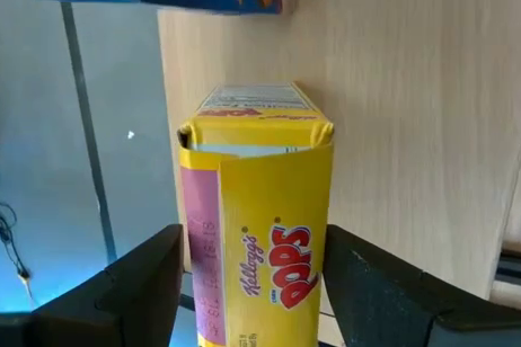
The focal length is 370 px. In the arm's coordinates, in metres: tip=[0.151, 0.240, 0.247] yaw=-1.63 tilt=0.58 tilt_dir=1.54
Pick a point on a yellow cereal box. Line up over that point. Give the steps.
Yellow cereal box: pixel (257, 149)
Going straight down, the gripper lands at: (257, 242)
Offset right in the image ~ 0.005 m
Offset up in the image ~ 0.032 m
Image right, in the arm's axes = (cos(yaw), sin(yaw)) = (cos(-1.63), sin(-1.63)) = (-0.059, -0.998)
Image up, in the arm's axes = (-sin(yaw), cos(yaw)) = (0.998, -0.059)
Move = offset right * image right + offset up * image up = 0.005 * (-0.059, -0.998) + 0.032 * (0.998, -0.059) = (0.032, -0.007) m
Target = tip + move = (0.151, 0.240) + (0.032, -0.007) = (0.183, 0.233) m
Distance to move = sqrt(0.032**2 + (-0.007)**2) = 0.033 m
Lined up before moving (within 0.02 m)? 0.033 >= 0.02, so no
